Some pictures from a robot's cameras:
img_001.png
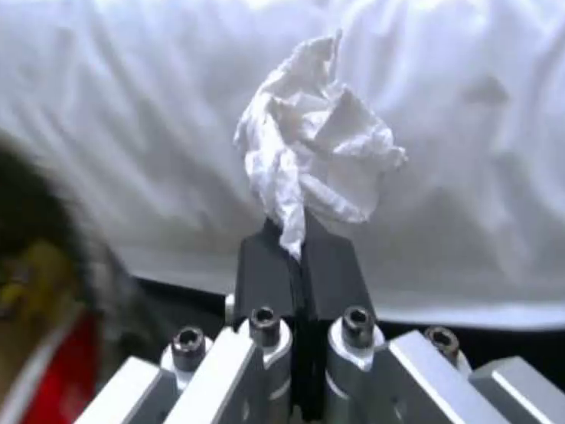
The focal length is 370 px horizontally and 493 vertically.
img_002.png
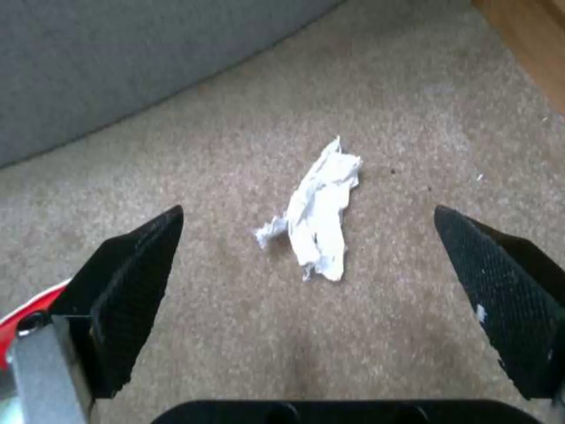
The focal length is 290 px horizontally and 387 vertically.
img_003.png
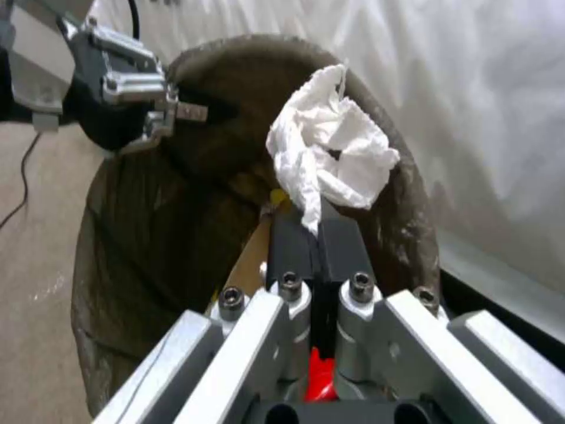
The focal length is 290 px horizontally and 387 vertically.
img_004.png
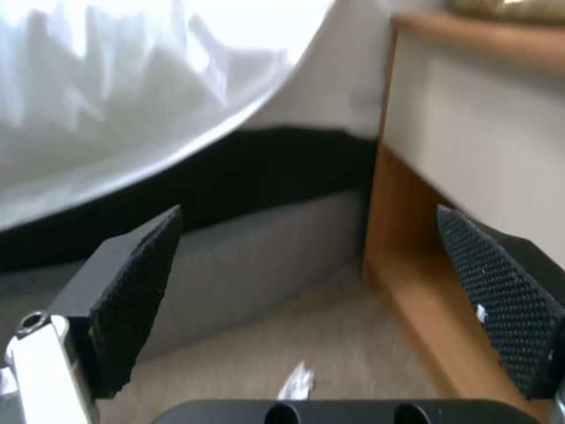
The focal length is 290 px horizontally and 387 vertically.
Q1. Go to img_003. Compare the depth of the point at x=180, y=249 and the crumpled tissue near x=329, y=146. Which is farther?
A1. point at x=180, y=249

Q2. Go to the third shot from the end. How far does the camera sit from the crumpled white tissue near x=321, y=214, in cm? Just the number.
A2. 26

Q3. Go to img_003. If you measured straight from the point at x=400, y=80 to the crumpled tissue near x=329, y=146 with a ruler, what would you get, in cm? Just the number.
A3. 24

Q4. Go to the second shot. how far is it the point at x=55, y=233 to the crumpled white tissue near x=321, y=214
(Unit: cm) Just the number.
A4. 27

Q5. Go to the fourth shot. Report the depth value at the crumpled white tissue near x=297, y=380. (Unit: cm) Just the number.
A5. 53

